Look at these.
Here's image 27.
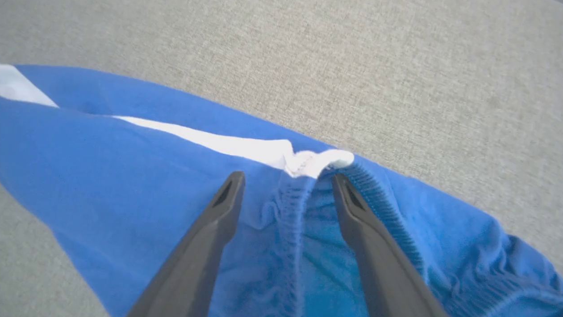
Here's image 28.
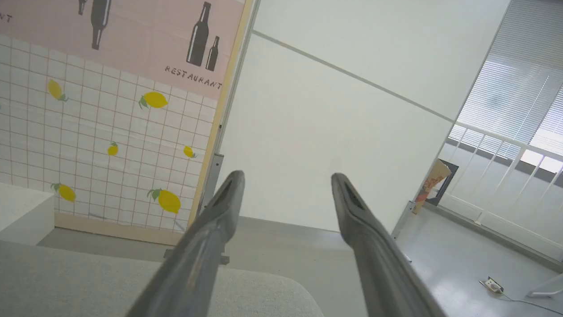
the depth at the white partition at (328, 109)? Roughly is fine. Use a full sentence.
The white partition at (328, 109) is at a depth of 0.99 m.
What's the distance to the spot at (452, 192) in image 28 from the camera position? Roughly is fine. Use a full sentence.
From where the picture was taken, the spot at (452, 192) in image 28 is about 2.47 m away.
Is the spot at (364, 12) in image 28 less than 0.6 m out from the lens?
no
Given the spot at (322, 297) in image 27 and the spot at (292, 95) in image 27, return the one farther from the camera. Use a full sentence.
Comparing the spot at (292, 95) in image 27 and the spot at (322, 297) in image 27, the more distant object is the spot at (292, 95) in image 27.
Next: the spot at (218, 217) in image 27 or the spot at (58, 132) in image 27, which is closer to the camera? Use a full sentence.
Of the spot at (218, 217) in image 27 and the spot at (58, 132) in image 27, nearest the camera position is the spot at (218, 217) in image 27.
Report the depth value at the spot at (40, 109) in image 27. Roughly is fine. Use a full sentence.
From the lens, the spot at (40, 109) in image 27 is about 0.12 m away.
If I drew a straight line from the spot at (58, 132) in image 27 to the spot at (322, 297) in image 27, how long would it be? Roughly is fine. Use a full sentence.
The real-world distance between the spot at (58, 132) in image 27 and the spot at (322, 297) in image 27 is approximately 0.17 m.
